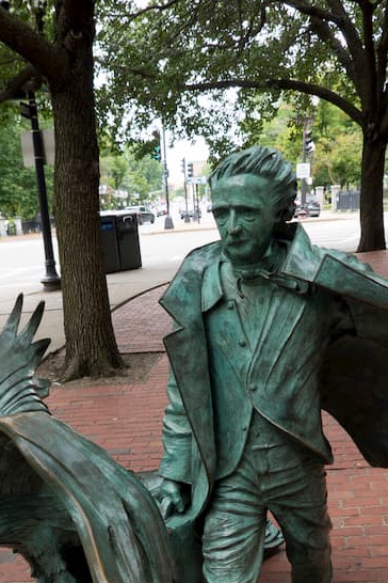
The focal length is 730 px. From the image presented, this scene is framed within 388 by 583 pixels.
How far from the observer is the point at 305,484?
274 cm

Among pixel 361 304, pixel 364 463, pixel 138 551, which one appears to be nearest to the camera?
pixel 138 551

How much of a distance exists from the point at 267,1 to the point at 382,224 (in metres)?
6.21

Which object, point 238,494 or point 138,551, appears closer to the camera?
point 138,551

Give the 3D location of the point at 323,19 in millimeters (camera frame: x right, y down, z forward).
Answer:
(2851, -5912, 17087)

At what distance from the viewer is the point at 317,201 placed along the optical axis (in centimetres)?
5554

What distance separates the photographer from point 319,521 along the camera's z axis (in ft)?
9.45

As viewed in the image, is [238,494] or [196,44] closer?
[238,494]

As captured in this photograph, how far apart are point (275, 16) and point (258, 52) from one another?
4.45ft

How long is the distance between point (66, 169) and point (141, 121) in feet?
28.9

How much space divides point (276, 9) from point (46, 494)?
1628 centimetres

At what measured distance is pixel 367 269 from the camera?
254 cm

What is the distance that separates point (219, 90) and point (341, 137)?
36473 millimetres

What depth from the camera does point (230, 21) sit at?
52.9 feet

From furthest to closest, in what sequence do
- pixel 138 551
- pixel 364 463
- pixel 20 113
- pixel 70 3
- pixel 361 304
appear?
pixel 20 113, pixel 70 3, pixel 364 463, pixel 361 304, pixel 138 551

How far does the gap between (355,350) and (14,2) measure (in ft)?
34.3

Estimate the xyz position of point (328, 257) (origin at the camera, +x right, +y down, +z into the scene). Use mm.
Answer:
(450, -108, 2484)

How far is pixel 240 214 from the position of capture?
2.44m

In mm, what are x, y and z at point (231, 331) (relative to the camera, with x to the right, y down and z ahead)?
(134, 144, 2602)

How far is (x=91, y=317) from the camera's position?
840cm

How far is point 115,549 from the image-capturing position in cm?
199

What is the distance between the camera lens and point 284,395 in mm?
2587
